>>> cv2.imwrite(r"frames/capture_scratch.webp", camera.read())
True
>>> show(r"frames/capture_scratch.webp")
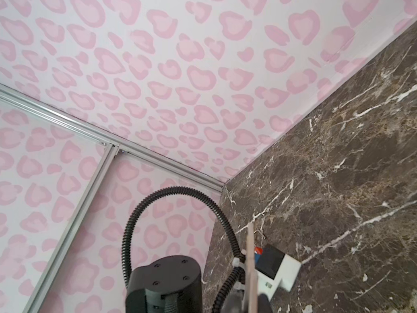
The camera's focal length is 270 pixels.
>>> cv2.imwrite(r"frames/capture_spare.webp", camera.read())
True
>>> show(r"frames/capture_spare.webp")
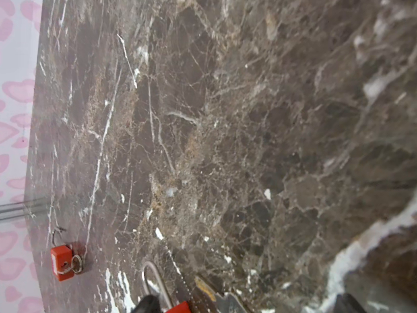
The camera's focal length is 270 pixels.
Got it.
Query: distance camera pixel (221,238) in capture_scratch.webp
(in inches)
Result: 31.8 in.
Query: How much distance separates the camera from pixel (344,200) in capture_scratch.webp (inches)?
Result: 15.4 in.
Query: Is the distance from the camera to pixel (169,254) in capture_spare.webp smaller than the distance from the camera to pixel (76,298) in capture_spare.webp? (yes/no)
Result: Yes.
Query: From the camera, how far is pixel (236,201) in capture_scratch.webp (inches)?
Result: 31.7 in.
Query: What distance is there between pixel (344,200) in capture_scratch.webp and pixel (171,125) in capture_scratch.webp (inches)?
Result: 22.4 in.
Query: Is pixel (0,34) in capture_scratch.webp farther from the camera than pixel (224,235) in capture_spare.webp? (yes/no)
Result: Yes.
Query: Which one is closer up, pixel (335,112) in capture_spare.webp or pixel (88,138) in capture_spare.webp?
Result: Pixel (335,112) in capture_spare.webp.
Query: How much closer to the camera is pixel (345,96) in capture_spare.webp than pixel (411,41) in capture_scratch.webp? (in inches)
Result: 11.0 in.
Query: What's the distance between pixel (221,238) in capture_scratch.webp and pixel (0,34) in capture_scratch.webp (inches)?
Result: 29.4 in.
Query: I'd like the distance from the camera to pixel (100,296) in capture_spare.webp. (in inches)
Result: 14.1 in.
